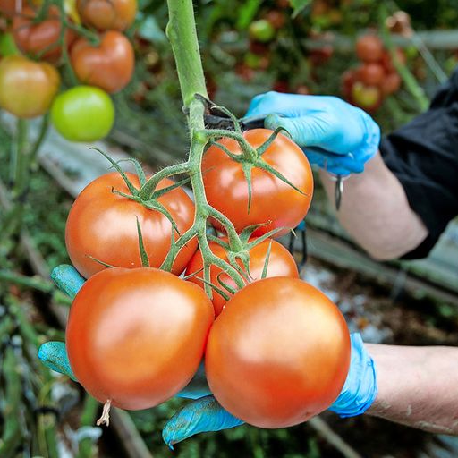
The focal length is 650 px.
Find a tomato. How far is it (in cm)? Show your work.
Position in the image: (278, 352)
Edges: (241, 419), (314, 288)
Size in pixels = √((314 − 241)² + (419 − 288)²) = 150 px
Real size ≈ 7.9 cm
Distance from the camera = focal length × real size ÷ size in pixels = 650 × 7.9 ÷ 150 = 34.2 cm
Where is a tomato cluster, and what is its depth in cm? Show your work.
Position in the image: (173, 303)
Edges: (95, 180), (326, 408)
Size in pixels = √((326 − 95)² + (408 − 180)²) = 325 px
Real size ≈ 17.8 cm
Distance from the camera = focal length × real size ÷ size in pixels = 650 × 17.8 ÷ 325 = 35.6 cm
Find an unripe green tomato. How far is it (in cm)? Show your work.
Position in the image: (83, 114)
Edges: (51, 114), (113, 113)
Size in pixels = √((113 − 51)² + (114 − 113)²) = 62 px
Real size ≈ 6.5 cm
Distance from the camera = focal length × real size ÷ size in pixels = 650 × 6.5 ÷ 62 = 68.1 cm
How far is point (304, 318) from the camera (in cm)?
34.6
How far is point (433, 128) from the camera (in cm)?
79.4
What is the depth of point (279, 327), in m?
0.343
